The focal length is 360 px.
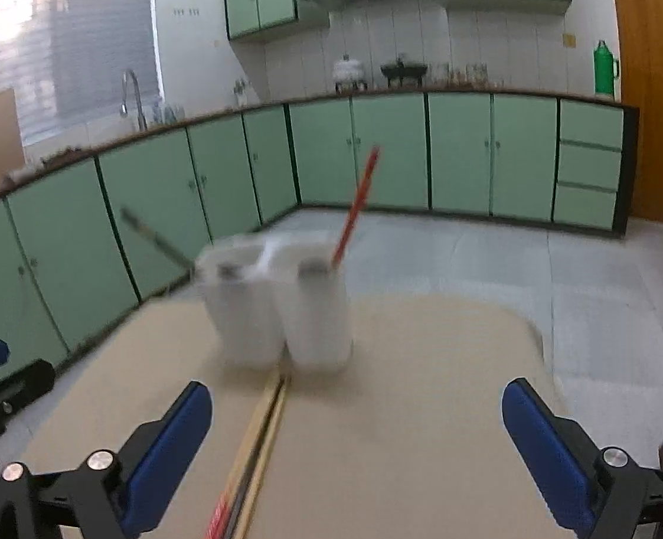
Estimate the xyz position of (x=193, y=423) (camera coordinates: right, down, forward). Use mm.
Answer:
(-41, 44, 93)

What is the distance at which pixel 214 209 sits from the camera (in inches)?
71.57

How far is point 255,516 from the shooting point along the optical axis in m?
0.23

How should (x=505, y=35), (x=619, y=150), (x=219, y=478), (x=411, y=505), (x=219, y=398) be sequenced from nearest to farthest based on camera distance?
(x=411, y=505) < (x=219, y=478) < (x=219, y=398) < (x=619, y=150) < (x=505, y=35)

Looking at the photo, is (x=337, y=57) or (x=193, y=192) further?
(x=337, y=57)

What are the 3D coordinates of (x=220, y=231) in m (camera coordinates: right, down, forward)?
(-0.596, -0.206, 1.875)

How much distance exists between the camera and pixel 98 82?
153.4 cm

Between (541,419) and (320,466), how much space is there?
23.7cm

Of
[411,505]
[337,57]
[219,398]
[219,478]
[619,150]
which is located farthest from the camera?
[337,57]

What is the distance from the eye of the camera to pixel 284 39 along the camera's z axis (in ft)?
8.32

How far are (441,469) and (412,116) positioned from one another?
1.96 metres

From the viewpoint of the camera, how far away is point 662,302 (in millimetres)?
1044

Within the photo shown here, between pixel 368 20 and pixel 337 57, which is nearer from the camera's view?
pixel 368 20

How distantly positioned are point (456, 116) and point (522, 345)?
1.74 metres

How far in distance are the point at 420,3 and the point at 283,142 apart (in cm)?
138.4

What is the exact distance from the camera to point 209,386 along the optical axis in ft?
1.20

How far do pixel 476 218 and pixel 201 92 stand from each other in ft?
6.60

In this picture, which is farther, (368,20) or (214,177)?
(368,20)

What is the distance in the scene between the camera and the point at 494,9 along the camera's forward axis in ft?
5.53

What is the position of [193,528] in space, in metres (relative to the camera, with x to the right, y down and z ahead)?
(-0.114, 0.203, 0.218)

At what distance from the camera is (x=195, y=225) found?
5.614ft

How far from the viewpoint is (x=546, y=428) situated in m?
0.07

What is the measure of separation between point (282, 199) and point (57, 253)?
4.943 ft
